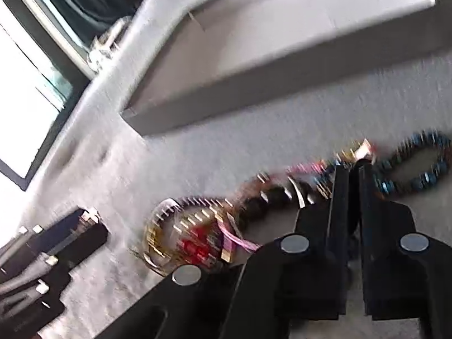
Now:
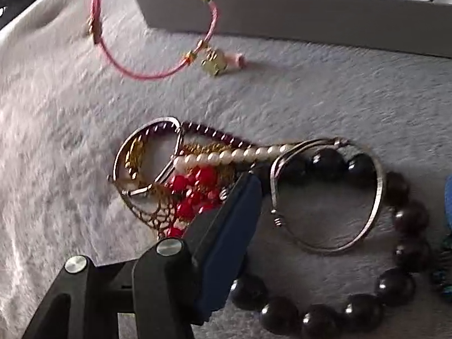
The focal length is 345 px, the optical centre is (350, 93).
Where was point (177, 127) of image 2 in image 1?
[175, 205]
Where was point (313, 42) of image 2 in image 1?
[257, 104]
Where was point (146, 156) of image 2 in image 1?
[165, 235]
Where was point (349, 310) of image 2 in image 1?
hidden
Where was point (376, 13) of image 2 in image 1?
[284, 65]
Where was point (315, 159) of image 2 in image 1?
[264, 196]
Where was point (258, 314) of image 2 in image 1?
hidden
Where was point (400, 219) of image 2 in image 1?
hidden
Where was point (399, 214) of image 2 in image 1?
hidden
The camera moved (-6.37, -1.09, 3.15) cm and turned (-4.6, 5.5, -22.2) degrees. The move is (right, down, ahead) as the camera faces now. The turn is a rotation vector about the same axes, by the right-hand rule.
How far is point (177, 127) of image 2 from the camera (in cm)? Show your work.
Same point in image 1: (175, 205)
Lens distortion: too large to triangulate
Estimated depth ~ 16.4 cm
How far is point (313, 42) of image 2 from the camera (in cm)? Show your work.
Same point in image 1: (257, 104)
Lens distortion: small
With the camera's turn undone = (257, 104) rotated by (4.6, -5.5, 22.2) degrees = (229, 33)
Parallax in x = 229 - 313 = -84 px
Pixels from centre = 229 - 350 = -121 px
Depth = (focal length * move right - pixels from centre * move ahead) / parallax = (345 * (-6.37) - (-121) * 3.15) / (-84) = (-2197.65 - (-381.15)) / (-84) = -1816.5 / (-84) = 21.6 cm
